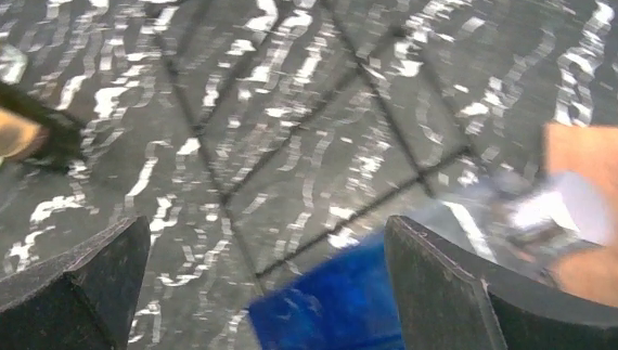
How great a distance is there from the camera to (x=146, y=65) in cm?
54.0

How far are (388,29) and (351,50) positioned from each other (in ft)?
0.147

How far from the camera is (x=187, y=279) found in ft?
1.582

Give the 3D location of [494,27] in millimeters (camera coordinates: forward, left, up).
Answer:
(493, -190, 151)

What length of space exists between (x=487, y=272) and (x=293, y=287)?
0.872 feet

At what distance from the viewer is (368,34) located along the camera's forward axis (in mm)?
510

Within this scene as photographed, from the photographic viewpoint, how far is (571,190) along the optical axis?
0.200 metres

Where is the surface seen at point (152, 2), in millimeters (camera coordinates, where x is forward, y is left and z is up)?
(556, 192, 211)

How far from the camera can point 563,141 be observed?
0.449 meters

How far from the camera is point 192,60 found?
53.2 centimetres

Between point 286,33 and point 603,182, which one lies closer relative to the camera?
point 603,182

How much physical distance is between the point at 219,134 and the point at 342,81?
144 mm

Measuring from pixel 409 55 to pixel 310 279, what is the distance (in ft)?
0.924

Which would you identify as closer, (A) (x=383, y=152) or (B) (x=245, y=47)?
(A) (x=383, y=152)

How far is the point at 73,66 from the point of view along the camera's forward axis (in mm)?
554

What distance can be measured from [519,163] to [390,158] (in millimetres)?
120

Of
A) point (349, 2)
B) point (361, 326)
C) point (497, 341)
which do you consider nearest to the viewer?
point (497, 341)

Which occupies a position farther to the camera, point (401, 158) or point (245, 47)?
point (245, 47)

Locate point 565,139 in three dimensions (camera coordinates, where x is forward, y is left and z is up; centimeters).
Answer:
(44.9, -23.5, 3.3)

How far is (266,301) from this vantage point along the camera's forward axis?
1.278 ft

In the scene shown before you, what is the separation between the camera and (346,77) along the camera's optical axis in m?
0.503

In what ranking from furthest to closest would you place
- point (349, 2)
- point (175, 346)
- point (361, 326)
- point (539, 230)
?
1. point (349, 2)
2. point (175, 346)
3. point (361, 326)
4. point (539, 230)

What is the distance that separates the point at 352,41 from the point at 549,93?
0.658ft
